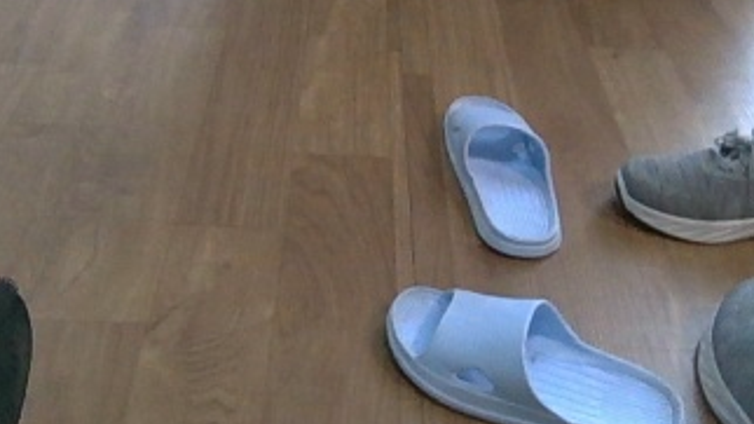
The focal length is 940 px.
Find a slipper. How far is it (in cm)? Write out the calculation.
Location: (502, 361)
Edge pixels: (388, 322), (681, 412)
Apparent span = √((681 - 388)² + (412 - 322)²) = 307 px
Actual span ≈ 22.9 cm
Depth = focal length × actual span / apparent span = 940 × 22.9 / 307 = 70.1 cm
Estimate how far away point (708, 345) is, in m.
0.74
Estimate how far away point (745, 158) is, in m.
0.87
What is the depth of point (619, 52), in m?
1.19
